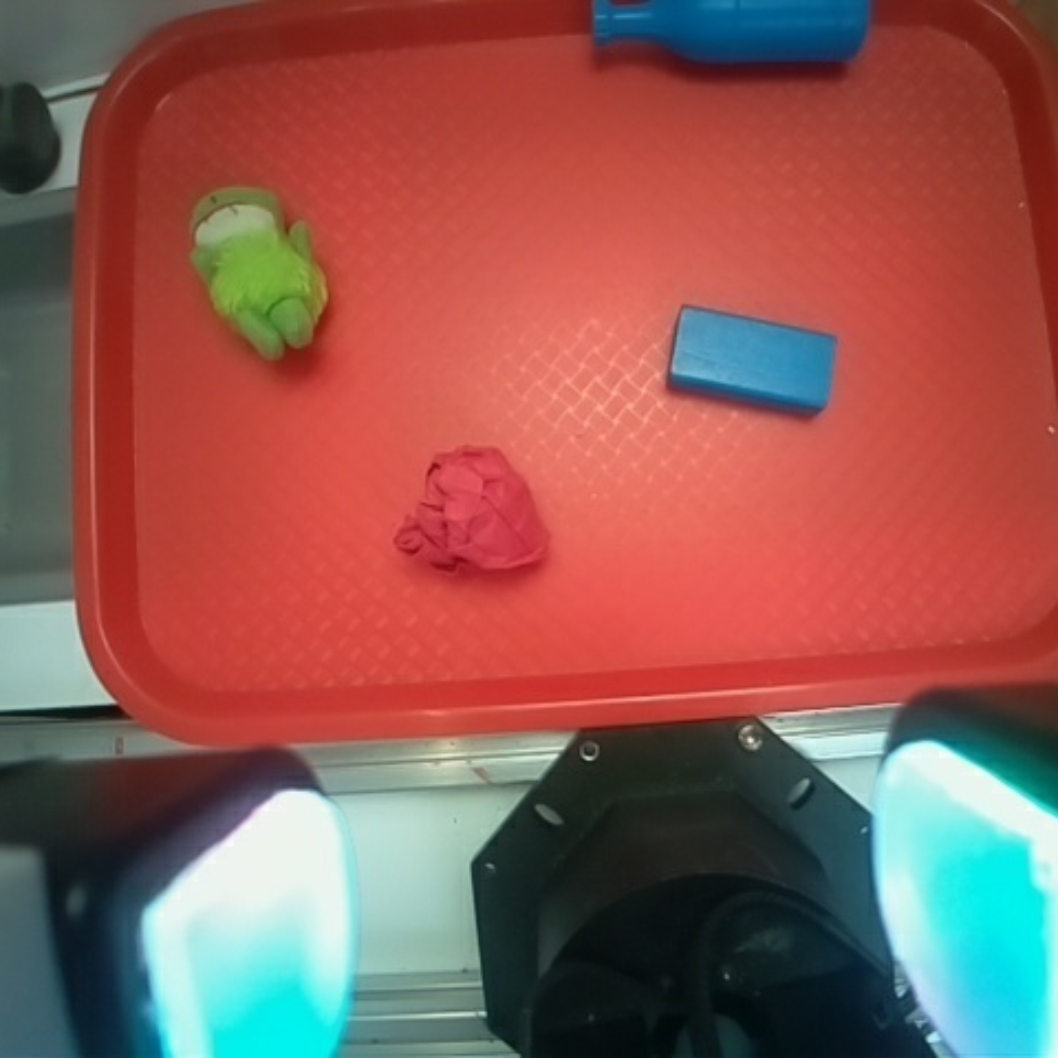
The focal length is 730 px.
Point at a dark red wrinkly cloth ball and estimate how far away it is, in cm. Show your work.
Location: (474, 510)
Edges: (415, 510), (536, 510)
Apparent size = 536 − 415 = 121 px
Physical size ≈ 4.1 cm
Depth = focal length × physical size ÷ apparent size = 730 × 4.1 ÷ 121 = 24.7 cm
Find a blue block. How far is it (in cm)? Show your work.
Location: (754, 355)
Edges: (673, 345), (831, 378)
Apparent size = √((831 − 673)² + (378 − 345)²) = 161 px
Physical size ≈ 6.0 cm
Depth = focal length × physical size ÷ apparent size = 730 × 6.0 ÷ 161 = 27.2 cm
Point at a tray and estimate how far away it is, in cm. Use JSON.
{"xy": [613, 682], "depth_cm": 26.7}
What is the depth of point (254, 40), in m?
0.282
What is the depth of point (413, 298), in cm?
28.4
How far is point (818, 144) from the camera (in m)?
0.290
